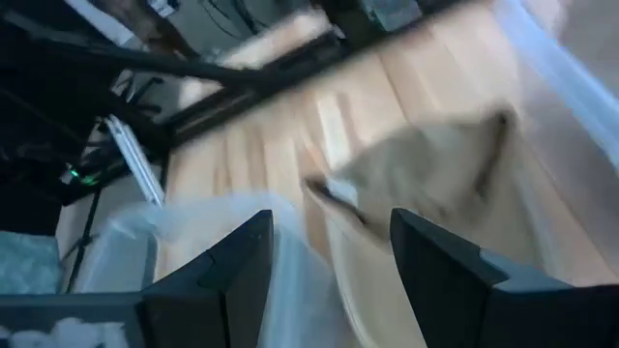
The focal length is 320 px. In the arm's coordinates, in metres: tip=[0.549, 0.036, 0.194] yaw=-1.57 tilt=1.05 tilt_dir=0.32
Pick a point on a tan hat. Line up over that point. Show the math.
Tan hat: at (416, 179)
Spot straight below the gripper: (441, 320)
Offset right in the image ≈ 0.010 m (measured parallel to the ground, though from here the point appears left of the landing spot)
Offset up in the image ≈ 0.115 m
Image right, in the arm's axes = (cos(yaw), sin(yaw)) = (cos(-1.57), sin(-1.57)) = (0.001, -1.000)
Image up, in the arm's axes = (-sin(yaw), cos(yaw)) = (1.000, 0.001)
Move = offset right × image right + offset up × image up = 0.010 × (0.001, -1.000) + 0.115 × (1.000, 0.001) = (0.115, -0.010) m
Target = tip + move = (0.549, 0.036) + (0.115, -0.010) = (0.664, 0.026) m
Length of the move = √(0.115² + (-0.010)²) = 0.115 m
Lined up already (within 0.02 m)? 0.115 ≥ 0.02, so no
